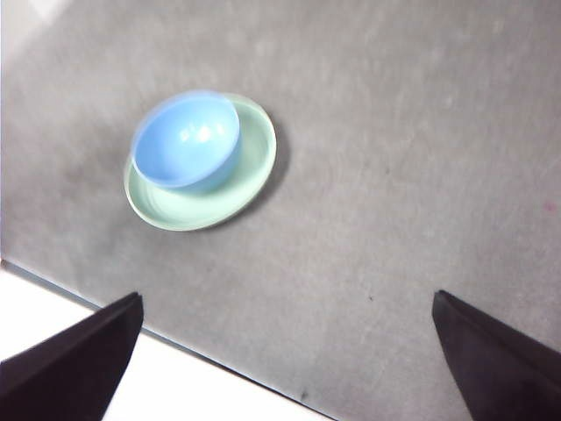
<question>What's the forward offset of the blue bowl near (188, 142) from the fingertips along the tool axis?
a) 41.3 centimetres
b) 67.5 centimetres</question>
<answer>a) 41.3 centimetres</answer>
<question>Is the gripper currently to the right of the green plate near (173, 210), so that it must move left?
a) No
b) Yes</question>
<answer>b) Yes</answer>
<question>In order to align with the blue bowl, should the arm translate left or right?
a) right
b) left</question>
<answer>b) left</answer>
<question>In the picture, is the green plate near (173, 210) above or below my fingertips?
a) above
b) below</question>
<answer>a) above</answer>
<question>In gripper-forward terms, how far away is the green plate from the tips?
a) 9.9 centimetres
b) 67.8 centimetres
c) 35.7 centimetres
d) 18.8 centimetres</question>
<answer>c) 35.7 centimetres</answer>
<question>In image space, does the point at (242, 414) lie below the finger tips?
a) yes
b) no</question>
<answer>a) yes</answer>
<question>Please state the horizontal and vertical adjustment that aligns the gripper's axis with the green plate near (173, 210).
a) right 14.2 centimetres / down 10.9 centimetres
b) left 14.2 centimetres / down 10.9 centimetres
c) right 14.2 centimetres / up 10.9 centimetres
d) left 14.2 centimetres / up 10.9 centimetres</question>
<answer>b) left 14.2 centimetres / down 10.9 centimetres</answer>
